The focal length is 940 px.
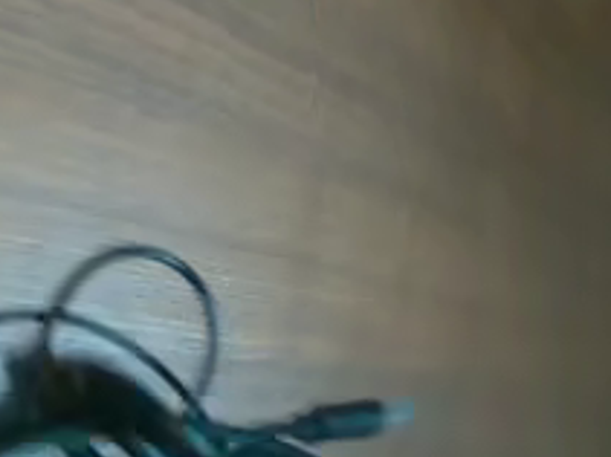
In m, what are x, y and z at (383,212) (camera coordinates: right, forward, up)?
(0.046, 0.555, 0.009)

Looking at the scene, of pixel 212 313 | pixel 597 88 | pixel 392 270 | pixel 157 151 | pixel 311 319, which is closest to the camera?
pixel 157 151

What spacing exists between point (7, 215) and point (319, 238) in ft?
0.641

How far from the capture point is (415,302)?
58.5 centimetres

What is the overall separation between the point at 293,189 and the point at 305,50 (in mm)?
74

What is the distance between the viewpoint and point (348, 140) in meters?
0.527

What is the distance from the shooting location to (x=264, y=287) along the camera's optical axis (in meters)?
0.465

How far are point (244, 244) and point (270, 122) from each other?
64 millimetres

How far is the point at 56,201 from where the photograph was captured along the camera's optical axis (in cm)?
36.4

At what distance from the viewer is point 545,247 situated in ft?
2.480

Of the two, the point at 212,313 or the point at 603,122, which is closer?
the point at 212,313

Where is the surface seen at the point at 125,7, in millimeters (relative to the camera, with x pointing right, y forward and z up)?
(-74, 396, 92)

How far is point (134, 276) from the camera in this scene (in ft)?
1.297

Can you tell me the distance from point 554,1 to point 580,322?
0.900 ft

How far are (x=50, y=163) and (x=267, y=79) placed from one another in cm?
14.2

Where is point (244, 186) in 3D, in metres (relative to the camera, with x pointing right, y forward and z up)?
(-0.029, 0.454, 0.020)

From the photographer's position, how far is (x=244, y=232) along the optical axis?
1.488ft

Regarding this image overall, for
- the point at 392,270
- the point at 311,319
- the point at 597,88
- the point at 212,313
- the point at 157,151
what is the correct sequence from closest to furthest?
the point at 157,151 → the point at 212,313 → the point at 311,319 → the point at 392,270 → the point at 597,88

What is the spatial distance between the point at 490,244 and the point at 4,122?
409 mm

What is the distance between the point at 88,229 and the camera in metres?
0.376

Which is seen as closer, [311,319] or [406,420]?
[311,319]

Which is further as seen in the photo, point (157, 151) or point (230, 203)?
point (230, 203)

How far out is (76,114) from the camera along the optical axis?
1.225ft
